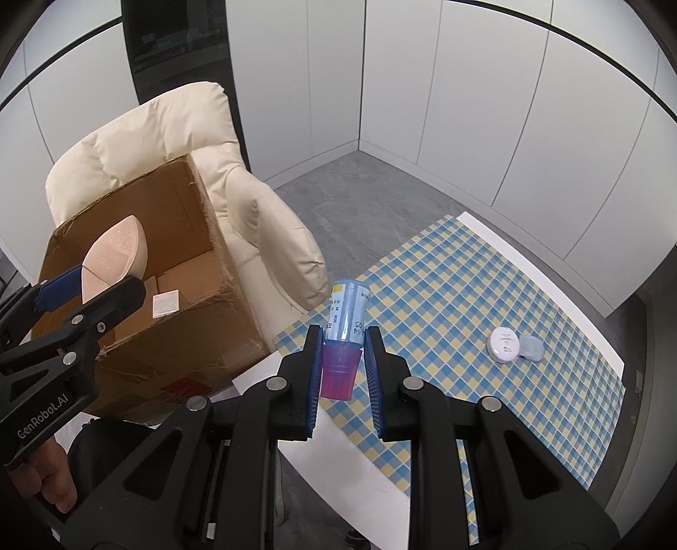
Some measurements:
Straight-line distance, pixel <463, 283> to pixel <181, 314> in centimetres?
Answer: 39.8 centimeters
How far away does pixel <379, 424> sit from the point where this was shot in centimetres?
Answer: 6.7 centimeters
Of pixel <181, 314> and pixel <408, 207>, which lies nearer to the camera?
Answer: Pixel <181, 314>
